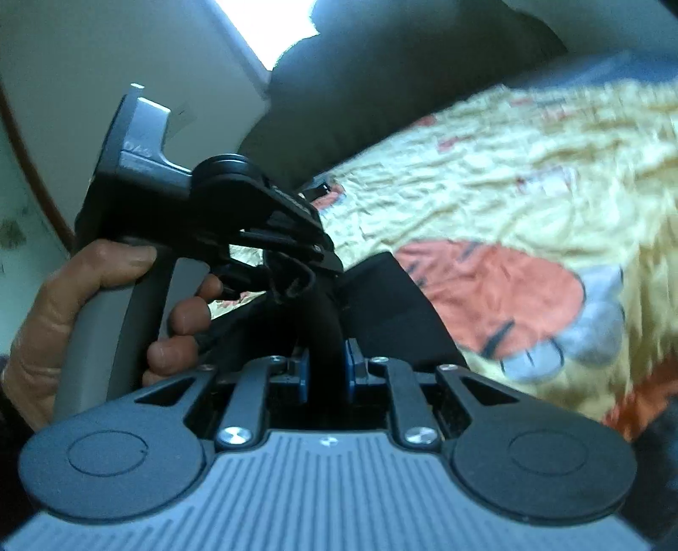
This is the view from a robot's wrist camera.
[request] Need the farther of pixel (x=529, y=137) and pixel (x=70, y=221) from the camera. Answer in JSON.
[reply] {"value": "pixel (x=70, y=221)"}
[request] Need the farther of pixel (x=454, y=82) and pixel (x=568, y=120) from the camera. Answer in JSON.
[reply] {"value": "pixel (x=454, y=82)"}
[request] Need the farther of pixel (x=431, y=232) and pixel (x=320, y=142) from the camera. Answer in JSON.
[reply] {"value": "pixel (x=320, y=142)"}
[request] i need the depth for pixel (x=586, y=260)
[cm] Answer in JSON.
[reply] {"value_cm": 15.1}
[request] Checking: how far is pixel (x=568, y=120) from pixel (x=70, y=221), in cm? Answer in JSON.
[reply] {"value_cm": 183.4}
